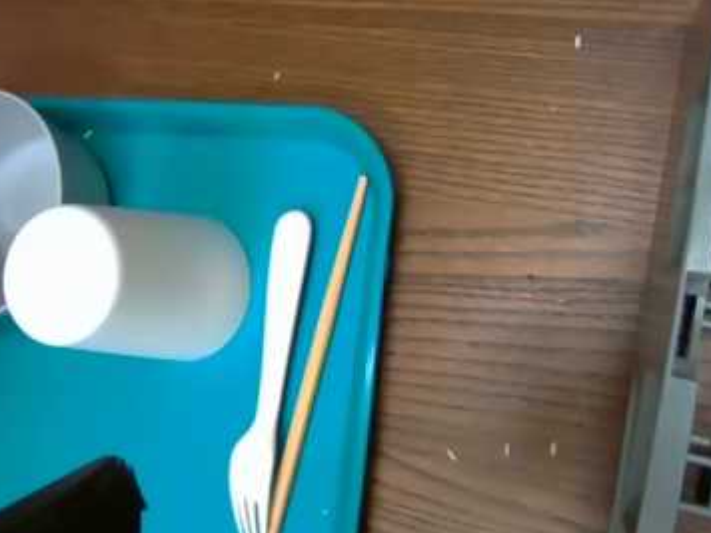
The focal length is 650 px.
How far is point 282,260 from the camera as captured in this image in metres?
0.317

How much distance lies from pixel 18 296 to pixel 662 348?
0.801ft

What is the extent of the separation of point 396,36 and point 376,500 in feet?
0.730

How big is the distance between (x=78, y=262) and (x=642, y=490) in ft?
0.722

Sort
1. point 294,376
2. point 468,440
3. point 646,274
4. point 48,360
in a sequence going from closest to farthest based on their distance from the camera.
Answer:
1. point 646,274
2. point 468,440
3. point 294,376
4. point 48,360

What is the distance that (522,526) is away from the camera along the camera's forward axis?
0.274 metres

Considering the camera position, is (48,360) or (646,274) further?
(48,360)

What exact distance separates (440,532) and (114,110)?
27.1 centimetres

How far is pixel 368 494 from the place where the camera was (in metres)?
0.303

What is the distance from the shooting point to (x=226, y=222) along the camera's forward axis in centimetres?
34.2

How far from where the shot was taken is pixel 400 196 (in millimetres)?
310

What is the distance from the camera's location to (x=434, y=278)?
300 mm

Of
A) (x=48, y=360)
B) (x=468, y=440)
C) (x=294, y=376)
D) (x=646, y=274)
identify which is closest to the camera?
(x=646, y=274)

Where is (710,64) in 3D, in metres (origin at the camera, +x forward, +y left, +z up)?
(0.177, -0.104, 0.059)

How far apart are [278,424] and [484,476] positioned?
10.0 cm

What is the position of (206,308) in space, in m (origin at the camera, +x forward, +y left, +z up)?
(0.308, 0.067, -0.019)

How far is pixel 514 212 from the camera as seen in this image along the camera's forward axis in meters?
0.288

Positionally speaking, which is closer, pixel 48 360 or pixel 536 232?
pixel 536 232

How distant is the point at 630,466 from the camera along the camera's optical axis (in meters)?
0.216

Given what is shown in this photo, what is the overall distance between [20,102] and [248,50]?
0.371 feet

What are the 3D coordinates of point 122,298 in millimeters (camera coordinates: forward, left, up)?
(266, 89, -12)

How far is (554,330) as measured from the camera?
27.7 cm

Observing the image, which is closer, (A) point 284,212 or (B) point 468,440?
(B) point 468,440
